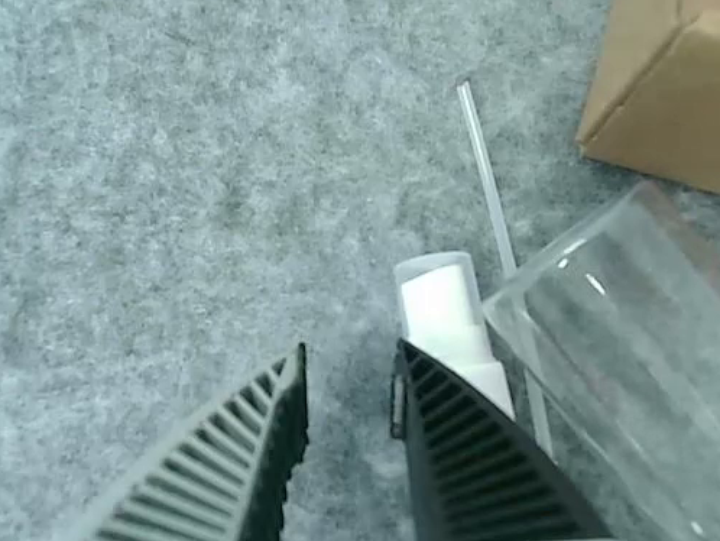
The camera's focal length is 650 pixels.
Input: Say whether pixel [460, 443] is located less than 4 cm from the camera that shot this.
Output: no
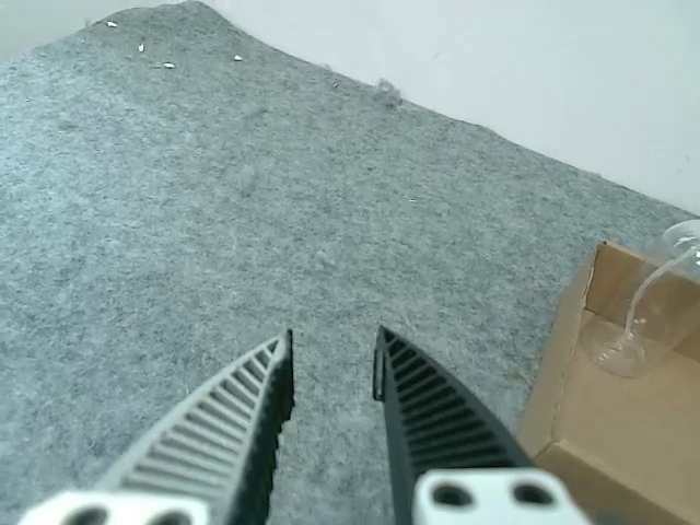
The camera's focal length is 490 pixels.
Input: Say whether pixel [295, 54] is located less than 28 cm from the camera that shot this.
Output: no
